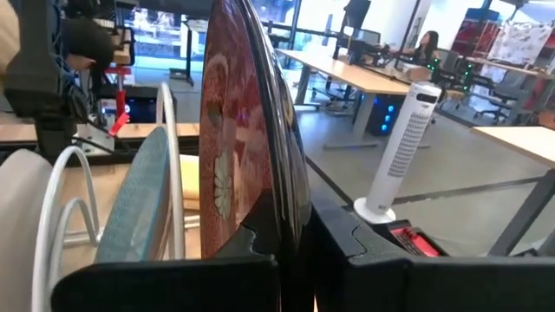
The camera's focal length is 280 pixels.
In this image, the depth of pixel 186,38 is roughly 3.81 metres.
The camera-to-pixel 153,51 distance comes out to 3.75 metres.
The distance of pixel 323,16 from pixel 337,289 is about 4.73 metres.
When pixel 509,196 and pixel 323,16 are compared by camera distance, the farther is pixel 323,16.
